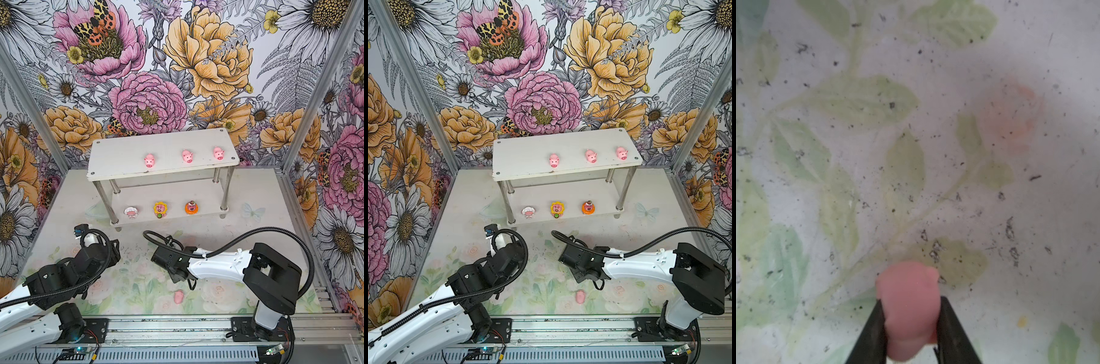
Operator question: how far should I jog the arm left/right and up/down to center on the pink pig near (909,289)? [cm]

right 0.0; up 1.7

